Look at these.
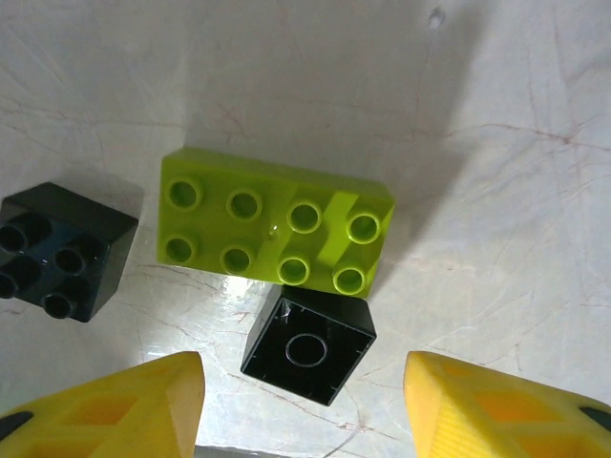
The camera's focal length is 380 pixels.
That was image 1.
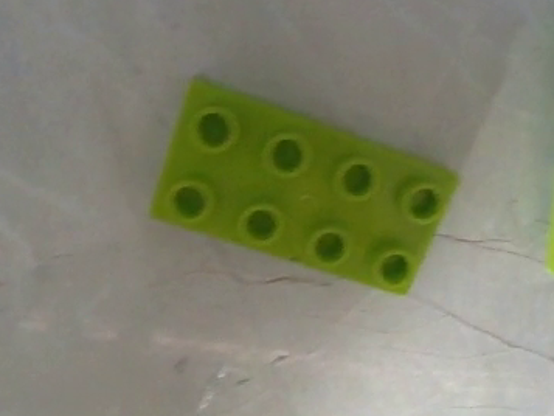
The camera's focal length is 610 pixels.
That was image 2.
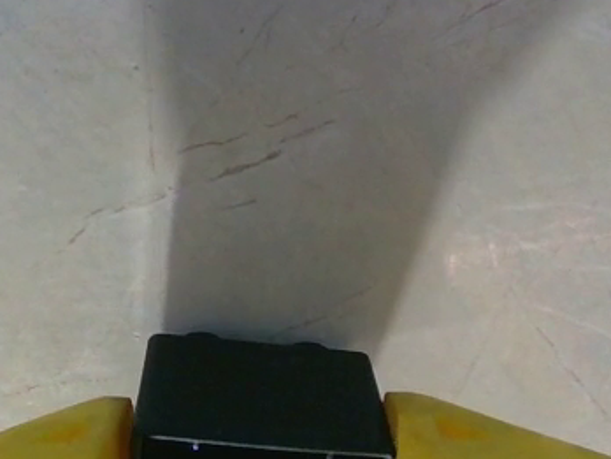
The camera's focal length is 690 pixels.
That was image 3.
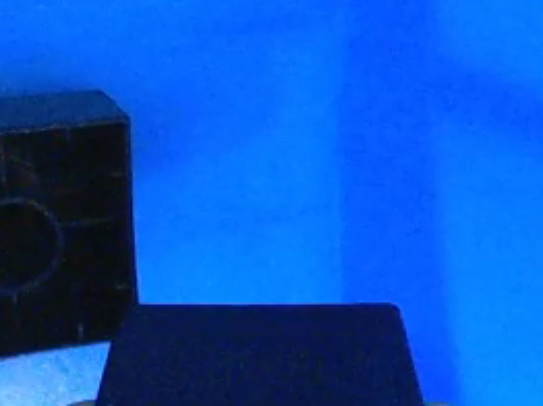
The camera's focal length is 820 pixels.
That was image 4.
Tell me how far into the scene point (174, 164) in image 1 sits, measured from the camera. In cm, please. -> about 9.8cm
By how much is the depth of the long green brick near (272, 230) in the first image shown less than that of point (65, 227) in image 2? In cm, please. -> 3.6cm
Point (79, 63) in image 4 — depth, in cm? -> about 12.3cm
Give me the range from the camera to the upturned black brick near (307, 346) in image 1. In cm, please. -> about 11.5cm
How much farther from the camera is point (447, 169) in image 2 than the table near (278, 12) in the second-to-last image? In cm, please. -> 5.6cm
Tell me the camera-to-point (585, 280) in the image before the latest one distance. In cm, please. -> about 10.5cm
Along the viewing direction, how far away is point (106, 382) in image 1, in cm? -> about 7.3cm
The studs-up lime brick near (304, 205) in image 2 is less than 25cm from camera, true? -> yep
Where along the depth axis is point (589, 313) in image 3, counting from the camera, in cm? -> about 10.8cm
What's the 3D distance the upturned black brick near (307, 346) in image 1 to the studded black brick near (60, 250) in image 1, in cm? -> about 7.6cm
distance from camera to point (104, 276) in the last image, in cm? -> about 11.3cm
